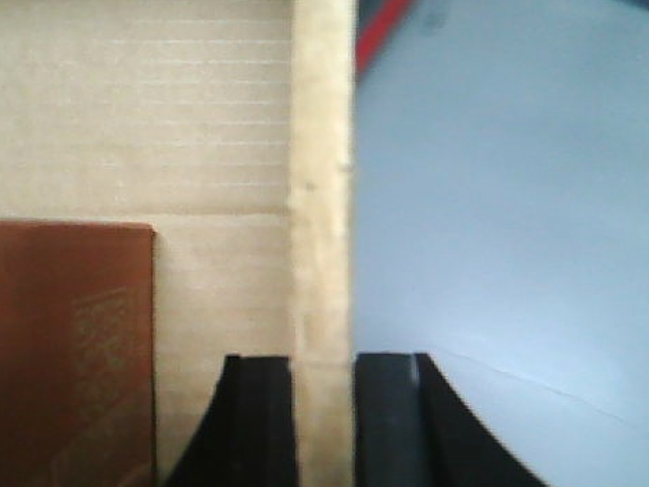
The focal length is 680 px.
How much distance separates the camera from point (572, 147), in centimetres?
In camera coordinates, point (572, 147) has a depth of 111.8 centimetres.
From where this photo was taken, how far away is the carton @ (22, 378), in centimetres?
The carton @ (22, 378) sits 19.6 centimetres from the camera.
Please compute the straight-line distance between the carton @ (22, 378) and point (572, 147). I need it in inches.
Straight-line distance, the carton @ (22, 378) to point (572, 147): 41.7 inches.
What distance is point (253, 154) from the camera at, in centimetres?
Point (253, 154) sits 26.8 centimetres from the camera.
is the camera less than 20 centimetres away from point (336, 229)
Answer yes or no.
Yes
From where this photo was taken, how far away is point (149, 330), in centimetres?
In this image, the depth of point (149, 330) is roughly 26.5 centimetres.
